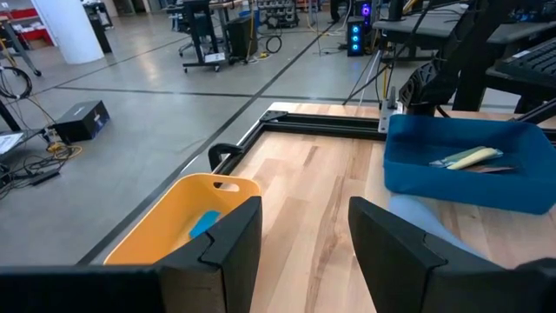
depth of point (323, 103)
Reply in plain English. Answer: Roughly 2.88 meters.
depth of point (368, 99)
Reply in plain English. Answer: Roughly 2.82 meters.
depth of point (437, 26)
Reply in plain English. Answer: Roughly 0.90 meters.
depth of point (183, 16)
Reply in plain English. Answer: Roughly 3.94 meters.
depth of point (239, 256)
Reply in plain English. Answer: Roughly 0.07 meters.
